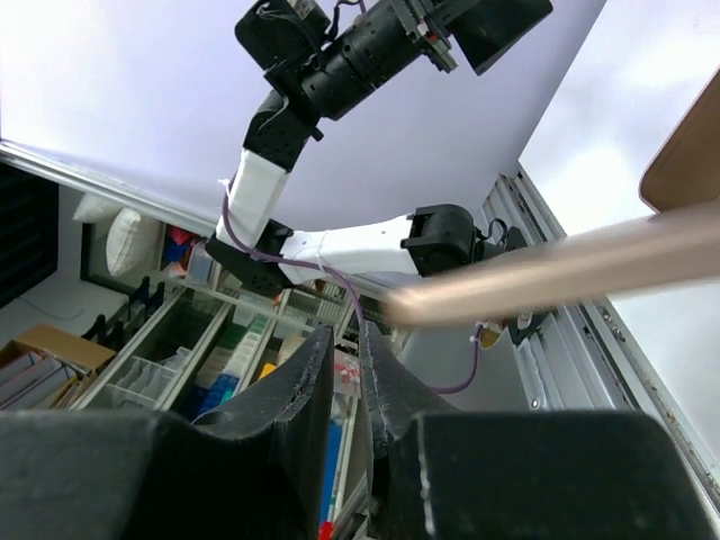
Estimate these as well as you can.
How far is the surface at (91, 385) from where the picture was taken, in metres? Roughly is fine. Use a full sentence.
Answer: The camera is separated from the surface at (91, 385) by 2.20 m.
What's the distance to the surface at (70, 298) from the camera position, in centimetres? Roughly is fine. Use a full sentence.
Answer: From the viewpoint of this photo, the surface at (70, 298) is 312 cm away.
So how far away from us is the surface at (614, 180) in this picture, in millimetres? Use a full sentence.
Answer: The depth of the surface at (614, 180) is 438 mm.
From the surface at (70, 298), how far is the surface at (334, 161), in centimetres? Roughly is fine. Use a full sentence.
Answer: As the crow flies, the surface at (70, 298) to the surface at (334, 161) is 308 cm.
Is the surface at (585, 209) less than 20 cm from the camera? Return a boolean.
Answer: False
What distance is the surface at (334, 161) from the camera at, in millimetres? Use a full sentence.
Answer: The surface at (334, 161) has a depth from the camera of 825 mm.
